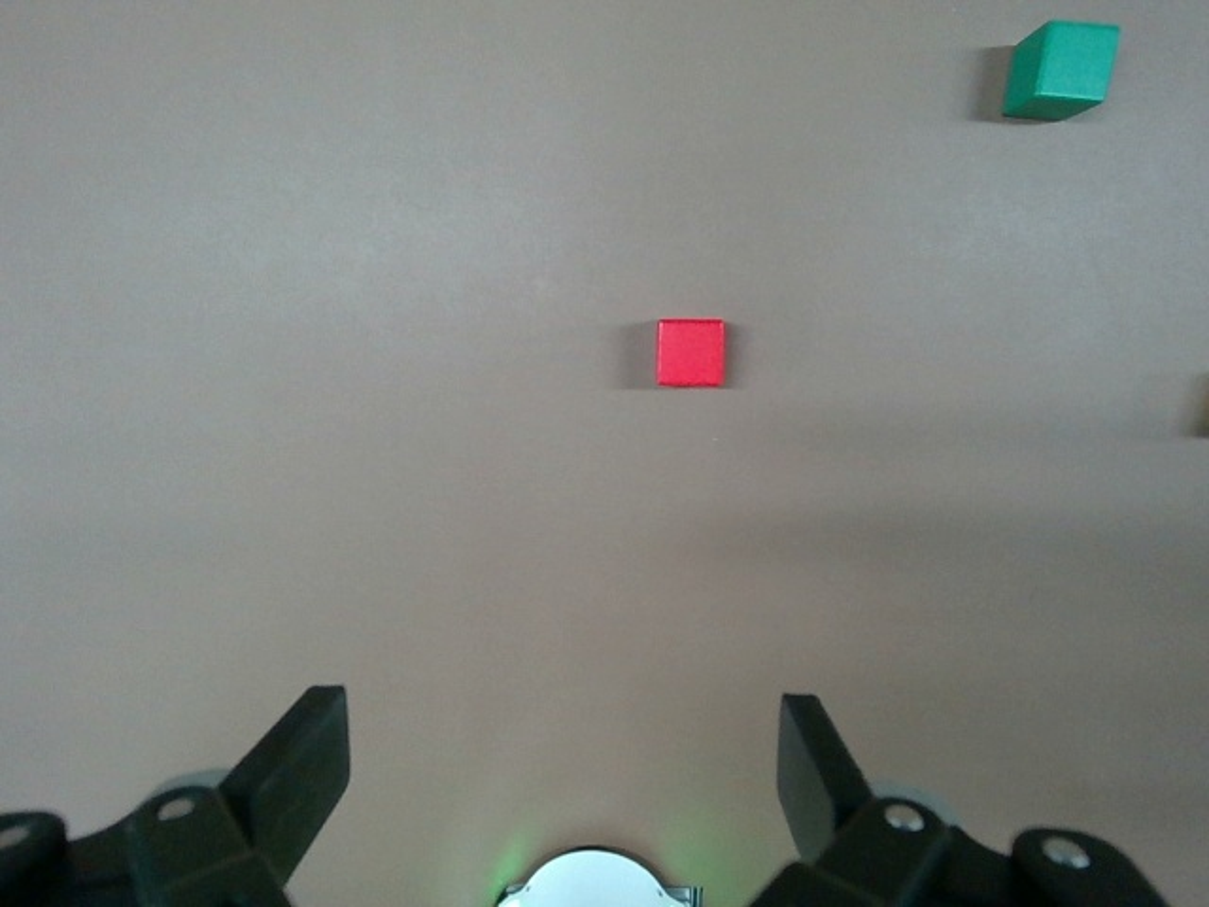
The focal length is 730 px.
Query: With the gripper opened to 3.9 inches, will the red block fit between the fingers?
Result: Yes
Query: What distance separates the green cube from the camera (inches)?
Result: 19.8
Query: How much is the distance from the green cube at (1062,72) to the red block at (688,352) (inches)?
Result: 12.6
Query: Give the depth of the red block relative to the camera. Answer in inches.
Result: 21.9
